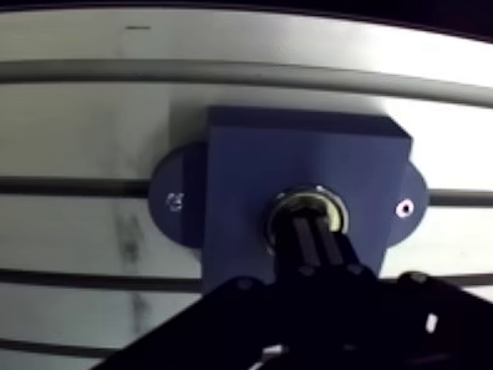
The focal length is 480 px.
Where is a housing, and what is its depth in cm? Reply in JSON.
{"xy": [253, 157], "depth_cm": 16.6}
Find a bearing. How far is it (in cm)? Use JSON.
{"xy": [328, 201], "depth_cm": 17.2}
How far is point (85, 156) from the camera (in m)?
0.189
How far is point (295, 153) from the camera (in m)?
0.167
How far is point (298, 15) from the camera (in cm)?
16.7
